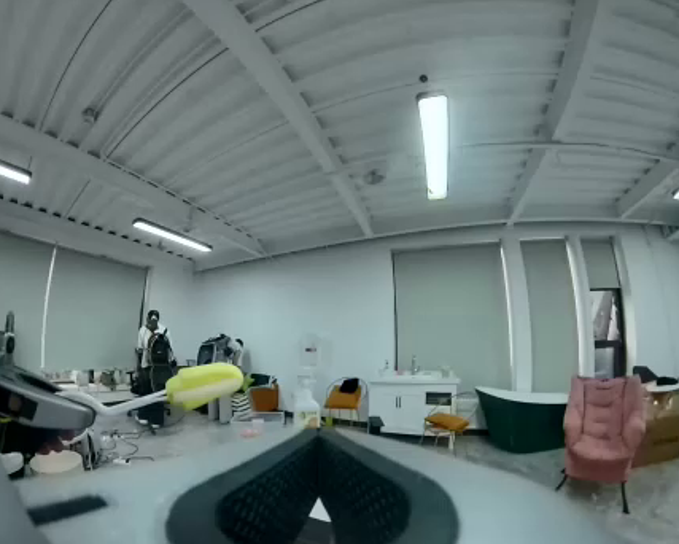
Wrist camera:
the spot at x=131, y=341 z-depth: 10.6 ft
the spot at x=231, y=170 z-depth: 7.3 ft
the spot at x=143, y=124 z-depth: 4.8 ft
the spot at x=344, y=318 z-depth: 11.1 ft
the spot at x=452, y=299 z-depth: 10.2 ft
the spot at x=363, y=163 z-depth: 7.2 ft
